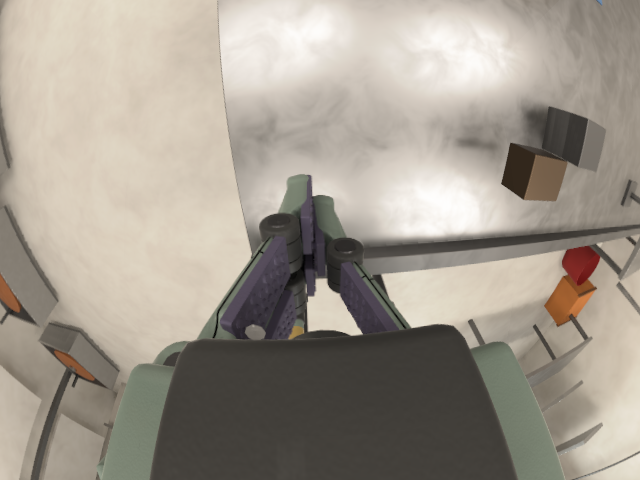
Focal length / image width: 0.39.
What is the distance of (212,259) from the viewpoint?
4.739 ft

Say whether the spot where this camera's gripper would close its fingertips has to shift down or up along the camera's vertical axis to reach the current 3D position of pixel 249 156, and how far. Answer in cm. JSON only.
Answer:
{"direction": "up", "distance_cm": 9.8}

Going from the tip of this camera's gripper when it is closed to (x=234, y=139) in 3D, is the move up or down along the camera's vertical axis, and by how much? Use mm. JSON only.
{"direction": "up", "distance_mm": 118}

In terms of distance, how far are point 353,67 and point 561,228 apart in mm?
591

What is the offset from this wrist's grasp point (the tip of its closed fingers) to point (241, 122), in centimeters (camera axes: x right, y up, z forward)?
(-9.2, 13.5, 14.1)

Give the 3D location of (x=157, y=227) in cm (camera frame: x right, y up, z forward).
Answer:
(-98.1, 7.5, 128.8)

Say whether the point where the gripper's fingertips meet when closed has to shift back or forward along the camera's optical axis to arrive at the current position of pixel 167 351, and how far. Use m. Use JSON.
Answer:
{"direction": "back", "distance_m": 0.088}

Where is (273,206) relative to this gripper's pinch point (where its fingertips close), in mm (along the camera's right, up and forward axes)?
(-61, 38, 210)

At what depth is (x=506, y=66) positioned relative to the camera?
227 mm

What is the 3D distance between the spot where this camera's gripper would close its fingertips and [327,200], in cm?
1.5

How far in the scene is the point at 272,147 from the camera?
0.969 ft

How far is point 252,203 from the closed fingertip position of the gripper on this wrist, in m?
0.228

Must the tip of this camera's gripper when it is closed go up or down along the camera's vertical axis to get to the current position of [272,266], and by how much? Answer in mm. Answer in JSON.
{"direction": "down", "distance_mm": 17}

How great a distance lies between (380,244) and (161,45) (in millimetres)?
1283

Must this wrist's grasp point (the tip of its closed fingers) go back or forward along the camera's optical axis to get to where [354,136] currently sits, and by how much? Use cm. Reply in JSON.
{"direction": "forward", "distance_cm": 16.1}

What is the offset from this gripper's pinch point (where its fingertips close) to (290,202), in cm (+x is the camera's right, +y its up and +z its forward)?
(-0.8, 0.7, -2.8)

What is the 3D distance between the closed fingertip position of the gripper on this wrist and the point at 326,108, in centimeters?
20.4

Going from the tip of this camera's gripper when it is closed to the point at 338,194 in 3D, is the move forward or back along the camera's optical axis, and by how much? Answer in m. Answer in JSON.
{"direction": "forward", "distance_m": 0.206}

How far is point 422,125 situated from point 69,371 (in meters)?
4.766

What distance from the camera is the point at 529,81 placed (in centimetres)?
23.4
